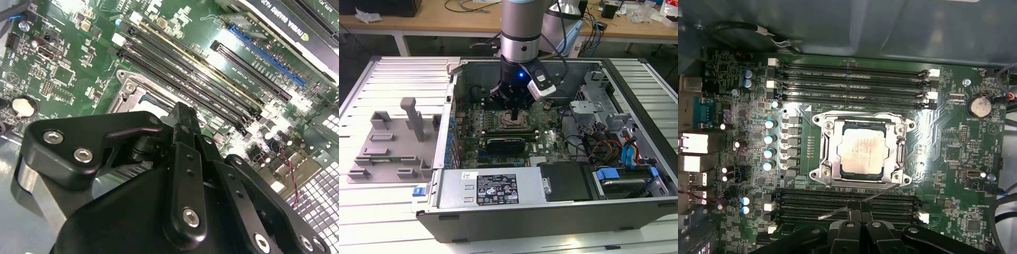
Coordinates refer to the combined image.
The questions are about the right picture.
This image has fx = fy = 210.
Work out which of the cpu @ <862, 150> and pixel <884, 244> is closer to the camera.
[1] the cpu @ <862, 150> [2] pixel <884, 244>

[2] pixel <884, 244>

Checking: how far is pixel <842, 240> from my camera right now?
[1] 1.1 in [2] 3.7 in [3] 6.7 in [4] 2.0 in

[2] 3.7 in

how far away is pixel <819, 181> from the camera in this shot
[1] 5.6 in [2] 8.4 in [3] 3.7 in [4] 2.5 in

[2] 8.4 in

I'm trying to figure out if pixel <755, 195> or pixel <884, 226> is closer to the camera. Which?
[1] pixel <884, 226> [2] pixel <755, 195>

[1] pixel <884, 226>

